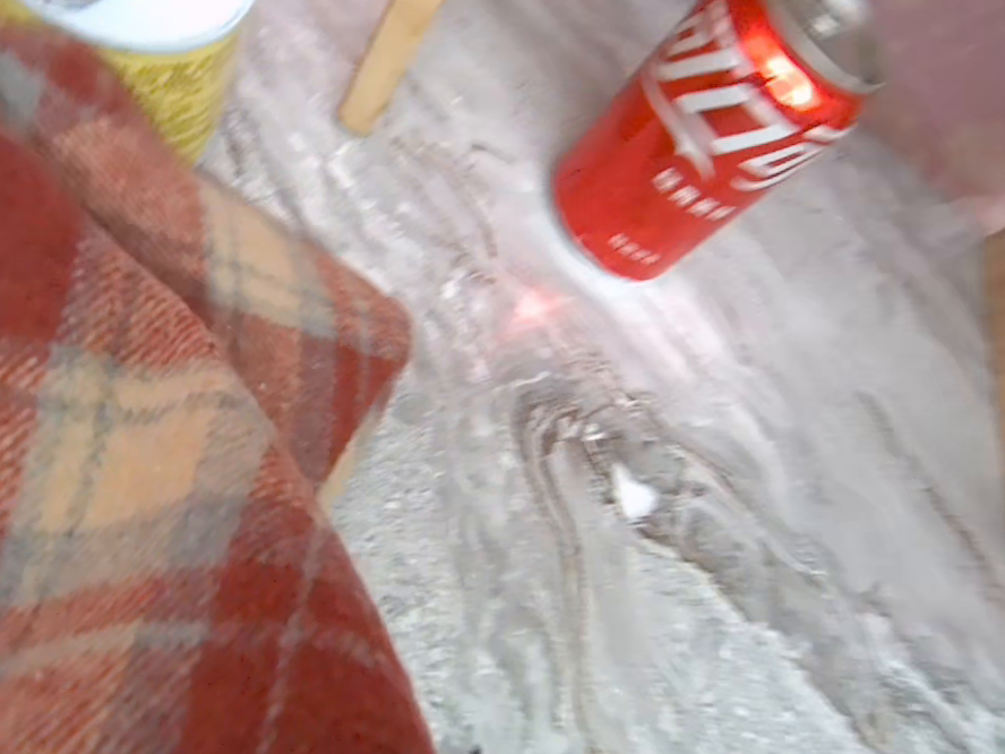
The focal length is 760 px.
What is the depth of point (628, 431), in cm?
30.3
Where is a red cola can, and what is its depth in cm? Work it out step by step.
Pixel: (758, 82)
Edge pixels: (655, 51), (782, 178)
Apparent size = sqrt((782 - 655)^2 + (178 - 51)^2) = 180 px
Real size: about 6.0 cm
Distance from the camera = focal length * real size / apparent size = 760 * 6.0 / 180 = 25.3 cm
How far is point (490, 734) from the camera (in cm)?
23.5
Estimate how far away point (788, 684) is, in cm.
29.0
